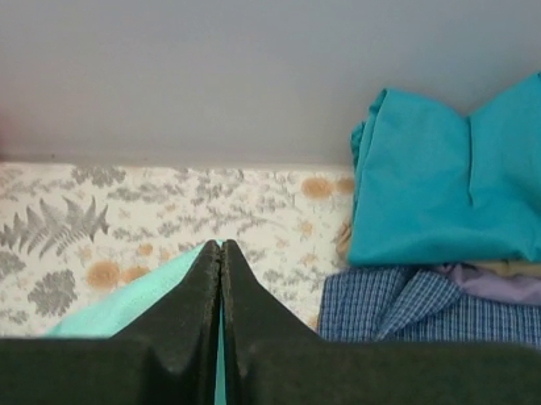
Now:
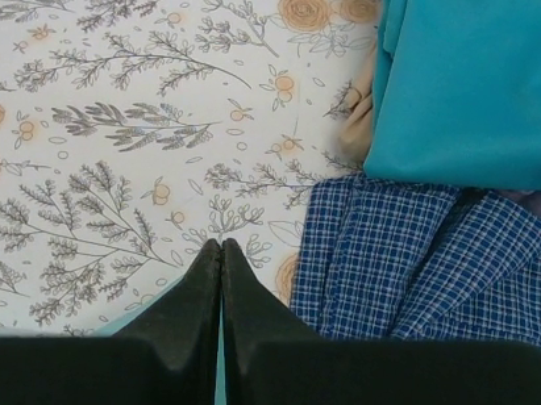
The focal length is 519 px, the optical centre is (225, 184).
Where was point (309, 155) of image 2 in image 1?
[322, 263]
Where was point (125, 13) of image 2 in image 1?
[216, 196]
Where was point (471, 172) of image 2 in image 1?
[402, 254]
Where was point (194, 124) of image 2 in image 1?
[256, 249]
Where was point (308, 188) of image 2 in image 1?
[322, 280]
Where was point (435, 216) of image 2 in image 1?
[390, 283]
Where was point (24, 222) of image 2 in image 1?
hidden
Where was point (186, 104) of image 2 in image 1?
[251, 240]
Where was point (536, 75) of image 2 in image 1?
[428, 204]
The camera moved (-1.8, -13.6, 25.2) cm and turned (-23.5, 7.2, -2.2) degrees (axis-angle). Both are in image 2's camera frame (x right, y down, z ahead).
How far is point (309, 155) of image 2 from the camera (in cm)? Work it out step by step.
Same point in image 1: (322, 263)
Lens distortion: small
With the camera's turn undone = (322, 263) rotated by (23.5, -7.2, 2.2) degrees = (257, 49)
Shift in y = 49 - 155 = -106 px
Pixels from centre = 49 - 184 = -135 px
Depth = (focal length * move down - pixels from centre * move ahead) / shift = (519 * (-13.6) - (-135) * 25.2) / (-106) = (-7058.4 - (-3402)) / (-106) = -3656.4 / (-106) = 34.5 cm
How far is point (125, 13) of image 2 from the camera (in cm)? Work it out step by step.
Same point in image 1: (216, 196)
Lens distortion: small
With the camera's turn undone = (216, 196) rotated by (23.5, -7.2, 2.2) degrees = (150, -31)
Shift in y = -31 - 13 = -44 px
Pixels from centre = -31 - 184 = -215 px
Depth = (focal length * move down - pixels from centre * move ahead) / shift = (519 * (-13.6) - (-215) * 25.2) / (-44) = (-7058.4 - (-5418)) / (-44) = -1640.4 / (-44) = 37.3 cm
